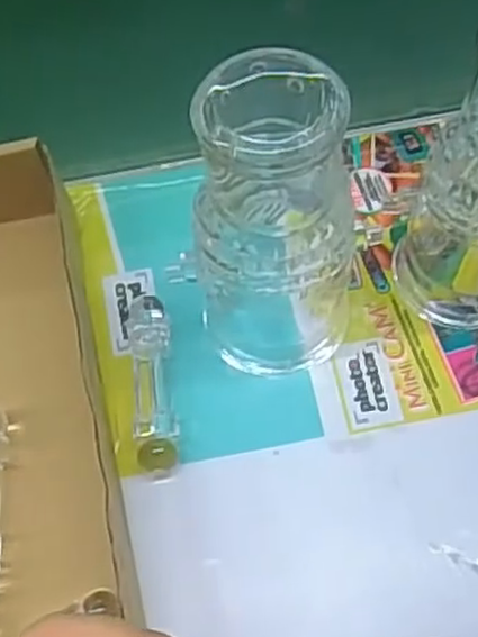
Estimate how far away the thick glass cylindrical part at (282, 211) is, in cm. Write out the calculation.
Opposite edges: (269, 47), (275, 376)
Actual span: about 15.1 cm
Span in the image = sqrt((275 - 269)^2 + (376 - 47)^2) = 329 px
Focal length: about 780 px
Depth = focal length * actual span / span in the image = 780 * 15.1 / 329 = 35.8 cm
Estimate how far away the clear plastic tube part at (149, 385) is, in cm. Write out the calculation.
Opposite edges: (148, 294), (158, 475)
Actual span: about 9.4 cm
Span in the image = sqrt((158 - 148)^2 + (475 - 294)^2) = 181 px
Depth = focal length * actual span / span in the image = 780 * 9.4 / 181 = 40.5 cm
